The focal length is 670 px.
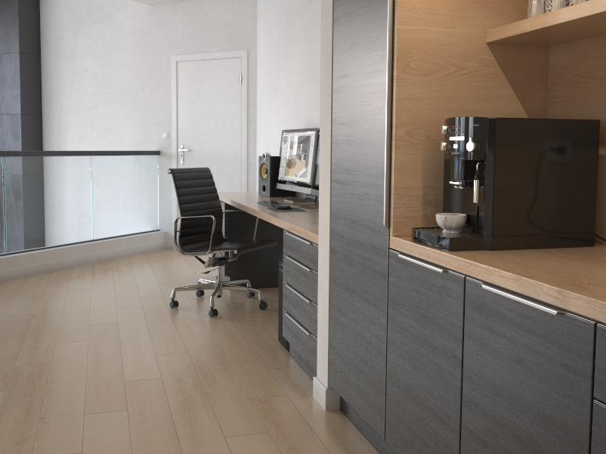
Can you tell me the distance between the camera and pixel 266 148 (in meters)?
6.42

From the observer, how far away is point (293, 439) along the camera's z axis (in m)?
2.68

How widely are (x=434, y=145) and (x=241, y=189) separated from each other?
4785 mm

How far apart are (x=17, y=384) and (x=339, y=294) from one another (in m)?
1.66

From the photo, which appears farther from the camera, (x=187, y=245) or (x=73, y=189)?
(x=73, y=189)

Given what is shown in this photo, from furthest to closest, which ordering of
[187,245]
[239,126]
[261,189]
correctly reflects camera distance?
[239,126] → [261,189] → [187,245]

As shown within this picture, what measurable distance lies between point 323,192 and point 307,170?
1776 millimetres

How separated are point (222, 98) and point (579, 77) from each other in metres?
5.10

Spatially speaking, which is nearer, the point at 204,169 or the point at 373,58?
the point at 373,58

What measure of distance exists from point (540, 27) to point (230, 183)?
5.20 metres

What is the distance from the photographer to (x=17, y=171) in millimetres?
5788

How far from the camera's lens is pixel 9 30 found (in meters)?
7.91

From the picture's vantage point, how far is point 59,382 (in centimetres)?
326

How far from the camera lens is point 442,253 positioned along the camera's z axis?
6.43 ft

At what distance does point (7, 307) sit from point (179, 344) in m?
1.61

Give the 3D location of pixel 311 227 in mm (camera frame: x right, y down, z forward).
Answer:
(43, 3, 3350)

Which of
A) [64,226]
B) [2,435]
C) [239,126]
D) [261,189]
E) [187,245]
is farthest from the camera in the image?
[239,126]

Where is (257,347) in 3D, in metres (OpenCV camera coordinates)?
(-0.26, 0.69, 3.88)

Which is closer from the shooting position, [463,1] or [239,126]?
[463,1]

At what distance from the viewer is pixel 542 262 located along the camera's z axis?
5.91 feet

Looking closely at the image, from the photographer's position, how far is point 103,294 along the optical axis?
5.16m

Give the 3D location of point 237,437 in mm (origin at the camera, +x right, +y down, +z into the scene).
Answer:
(-260, 834, 2681)

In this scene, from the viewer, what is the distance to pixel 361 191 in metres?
2.54
